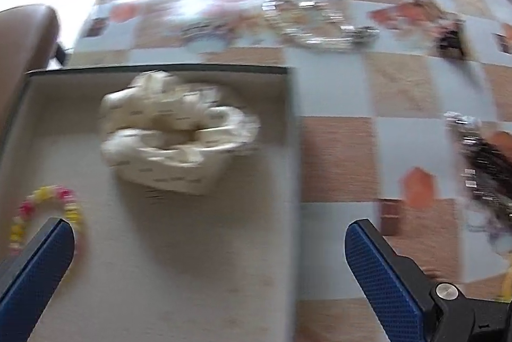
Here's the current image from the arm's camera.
If this photo were rotated 180 degrees, would the white scrunchie end up left of centre?
no
If a hook dragged the white scrunchie horizontally until it lined up with the picture's centre, would it move right or left?
right
Pushed sideways the short way to the frame's border, which border does the tray at (x=165, y=333) hit, right or left?
left
Which side of the image centre has room free of the tray at (x=165, y=333), right or left?
right
